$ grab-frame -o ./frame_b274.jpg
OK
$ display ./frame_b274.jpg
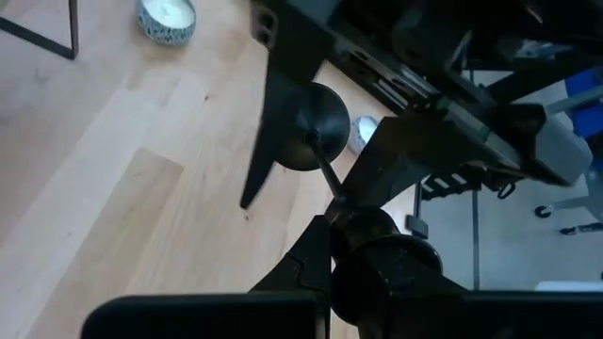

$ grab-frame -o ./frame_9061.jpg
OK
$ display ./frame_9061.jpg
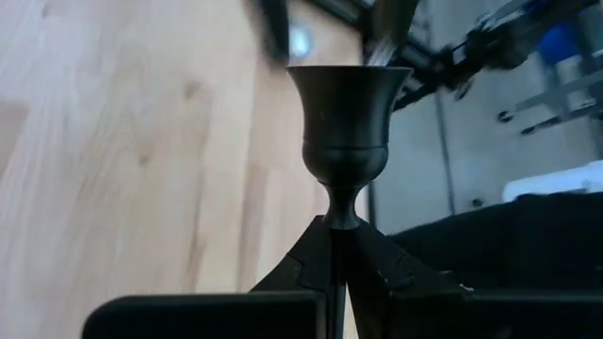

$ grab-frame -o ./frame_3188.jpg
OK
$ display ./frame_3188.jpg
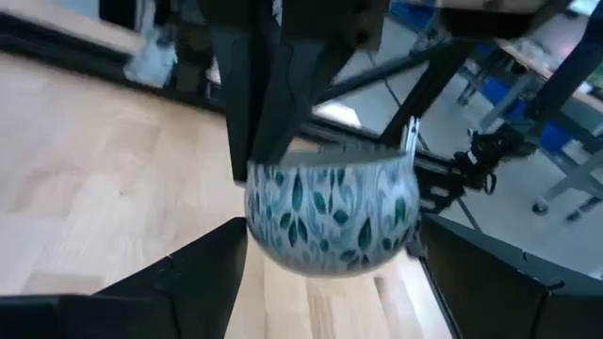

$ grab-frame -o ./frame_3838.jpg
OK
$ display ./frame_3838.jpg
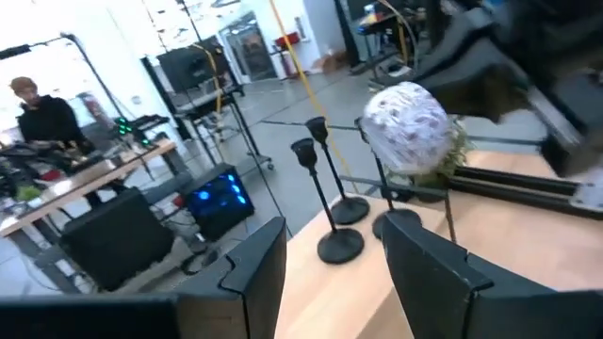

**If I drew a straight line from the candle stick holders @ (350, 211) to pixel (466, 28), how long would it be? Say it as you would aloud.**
Thirty-three centimetres

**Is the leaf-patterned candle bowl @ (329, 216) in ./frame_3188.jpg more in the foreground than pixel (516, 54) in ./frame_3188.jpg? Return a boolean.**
True

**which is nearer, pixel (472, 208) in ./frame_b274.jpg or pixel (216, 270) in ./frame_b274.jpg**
Pixel (216, 270) in ./frame_b274.jpg

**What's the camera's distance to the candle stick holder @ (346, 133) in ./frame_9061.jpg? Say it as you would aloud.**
Eight centimetres

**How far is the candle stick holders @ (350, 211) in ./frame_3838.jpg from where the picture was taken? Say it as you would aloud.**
Forty-nine centimetres

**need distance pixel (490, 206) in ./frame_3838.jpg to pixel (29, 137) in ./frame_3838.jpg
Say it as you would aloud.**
Three hundred fifty-nine centimetres

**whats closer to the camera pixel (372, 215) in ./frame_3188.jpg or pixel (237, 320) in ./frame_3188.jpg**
Pixel (372, 215) in ./frame_3188.jpg

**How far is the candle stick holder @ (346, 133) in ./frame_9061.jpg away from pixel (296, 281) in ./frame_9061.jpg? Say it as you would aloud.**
Four centimetres

